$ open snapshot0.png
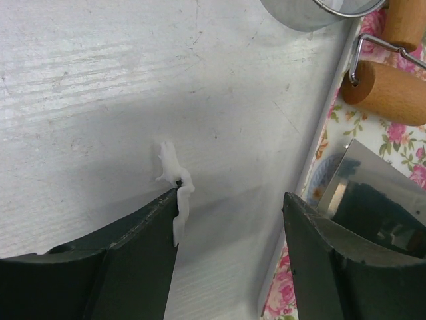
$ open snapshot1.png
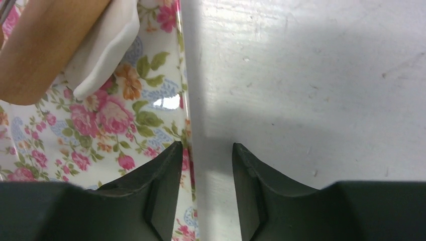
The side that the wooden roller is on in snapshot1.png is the left.
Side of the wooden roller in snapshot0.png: right.
